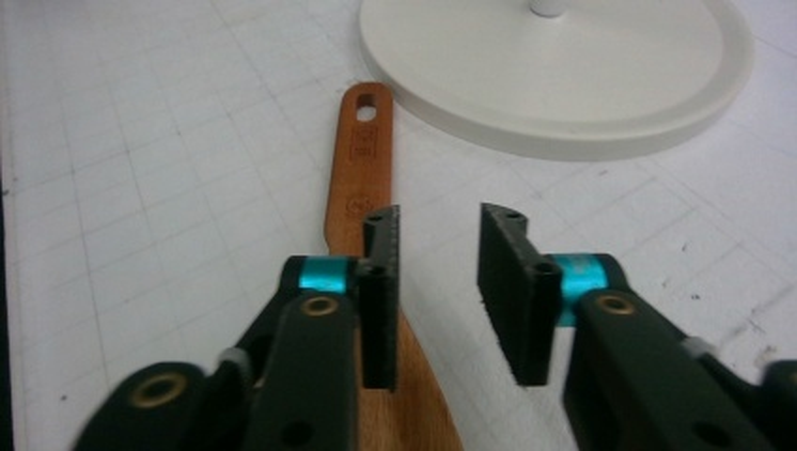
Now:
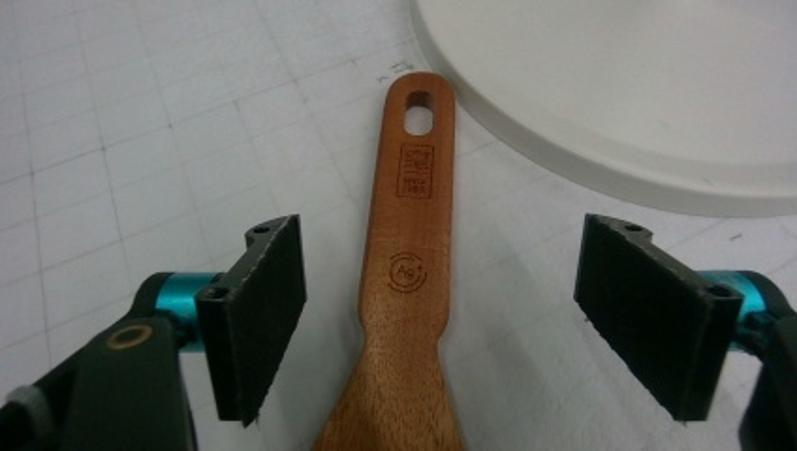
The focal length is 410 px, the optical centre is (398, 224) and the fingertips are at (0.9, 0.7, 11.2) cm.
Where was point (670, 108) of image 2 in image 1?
[548, 89]
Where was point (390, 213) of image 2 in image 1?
[345, 170]
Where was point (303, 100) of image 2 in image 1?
[280, 109]
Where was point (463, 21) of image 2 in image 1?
[396, 46]
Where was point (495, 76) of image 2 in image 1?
[420, 79]
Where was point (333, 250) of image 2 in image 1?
[305, 204]
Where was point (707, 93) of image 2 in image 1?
[576, 78]
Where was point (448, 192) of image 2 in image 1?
[388, 155]
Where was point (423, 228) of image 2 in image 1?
[370, 177]
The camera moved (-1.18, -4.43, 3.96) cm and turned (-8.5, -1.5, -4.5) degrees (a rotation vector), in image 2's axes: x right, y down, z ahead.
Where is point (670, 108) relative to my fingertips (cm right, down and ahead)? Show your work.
Same point in image 1: (548, 89)
Lens distortion: small
Without the rotation = (548, 89) rotated by (8.5, 1.5, 4.5) degrees = (583, 30)
Parallax in x = 583 - 670 = -87 px
Pixels from centre = 583 - 398 = 185 px
Depth = (focal length * move right - pixels from centre * move ahead) / parallax = (410 * (-1.18) - 185 * 3.96) / (-87) = (-483.8 - 732.6) / (-87) = -1216.4 / (-87) = 14.0 cm
Right of the camera = (x - centre x) * depth / focal length = (670 - 398) * 14.0 / 410 = 9.3 cm
Down from the camera = (y - centre y) * depth / focal length = (108 - 224) * 14.0 / 410 = -4.0 cm
Offset = (right, down, depth) - fingertips = (9.3, -4.0, 14.0) - (0.9, 0.7, 11.2) = (8.4, -4.7, 2.8) cm
Is that point where the fingertips would close? no
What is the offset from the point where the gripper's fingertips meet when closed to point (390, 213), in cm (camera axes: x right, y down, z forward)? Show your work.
Same point in image 1: (345, 170)
Lens distortion: small
Without the rotation = (345, 170) rotated by (8.5, 1.5, 4.5) degrees = (361, 103)
Parallax in y = 103 - 213 = -110 px
Pixels from centre = 103 - 224 = -121 px
Depth = (focal length * move down - pixels from centre * move ahead) / parallax = (410 * (-4.43) - (-121) * 3.96) / (-110) = (-1816.3 - (-479.16)) / (-110) = -1337.14 / (-110) = 12.2 cm
Right of the camera = (x - centre x) * depth / focal length = (390 - 398) * 12.2 / 410 = -0.2 cm
Down from the camera = (y - centre y) * depth / focal length = (213 - 224) * 12.2 / 410 = -0.3 cm
Offset = (right, down, depth) - fingertips = (-0.2, -0.3, 12.2) - (0.9, 0.7, 11.2) = (-1.1, -1.0, 1.0) cm
Is that point where the fingertips would close? maybe
